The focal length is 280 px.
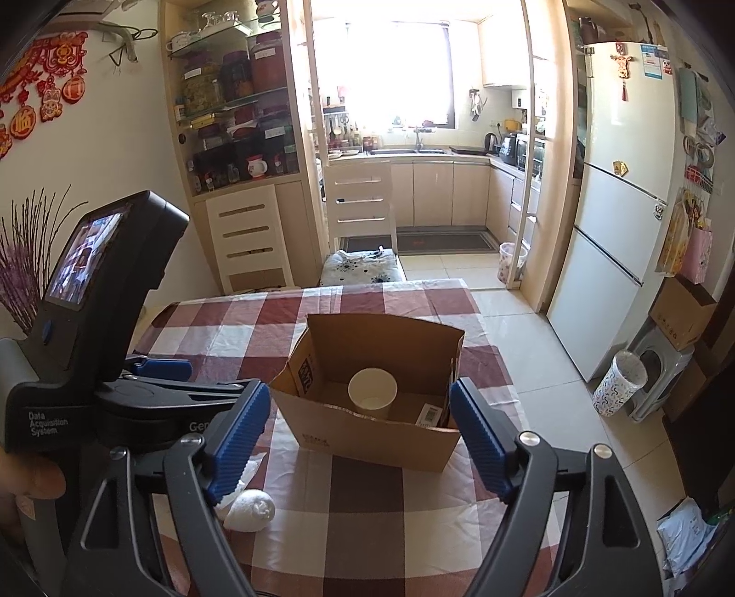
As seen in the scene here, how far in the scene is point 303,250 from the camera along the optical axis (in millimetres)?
1373

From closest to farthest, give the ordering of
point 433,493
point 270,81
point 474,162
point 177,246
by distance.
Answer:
1. point 433,493
2. point 270,81
3. point 177,246
4. point 474,162

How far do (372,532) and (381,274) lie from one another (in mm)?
1121

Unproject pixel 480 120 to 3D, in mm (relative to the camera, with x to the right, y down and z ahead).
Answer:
(1280, -1984, 2330)

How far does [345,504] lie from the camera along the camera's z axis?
1.073 feet

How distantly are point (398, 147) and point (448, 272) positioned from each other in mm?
1483

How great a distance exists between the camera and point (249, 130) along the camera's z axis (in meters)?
1.09

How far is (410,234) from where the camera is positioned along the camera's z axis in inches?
103.89

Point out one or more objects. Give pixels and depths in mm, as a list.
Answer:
- open cardboard box (368, 441): 322 mm
- small labelled carton (430, 416): 393 mm
- white paper cup (372, 391): 409 mm

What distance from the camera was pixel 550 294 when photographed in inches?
59.70

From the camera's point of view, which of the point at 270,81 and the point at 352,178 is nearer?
the point at 270,81

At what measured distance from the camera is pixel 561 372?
4.038ft

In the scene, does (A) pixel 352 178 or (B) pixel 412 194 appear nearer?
(A) pixel 352 178

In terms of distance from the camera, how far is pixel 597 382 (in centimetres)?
109.7

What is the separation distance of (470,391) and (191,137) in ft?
5.28

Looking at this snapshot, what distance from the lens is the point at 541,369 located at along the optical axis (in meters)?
1.27

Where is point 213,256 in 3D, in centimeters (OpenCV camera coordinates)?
(-81.6, -27.7, 140.5)

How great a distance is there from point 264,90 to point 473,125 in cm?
239.0
